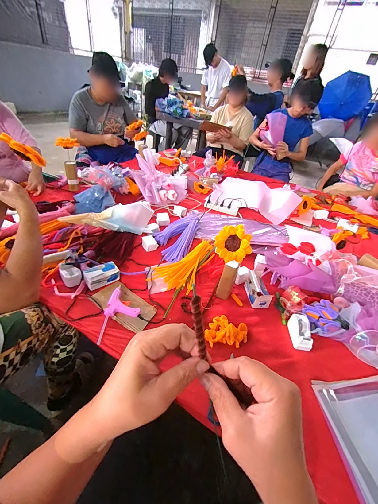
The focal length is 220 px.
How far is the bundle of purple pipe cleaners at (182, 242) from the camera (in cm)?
101.8
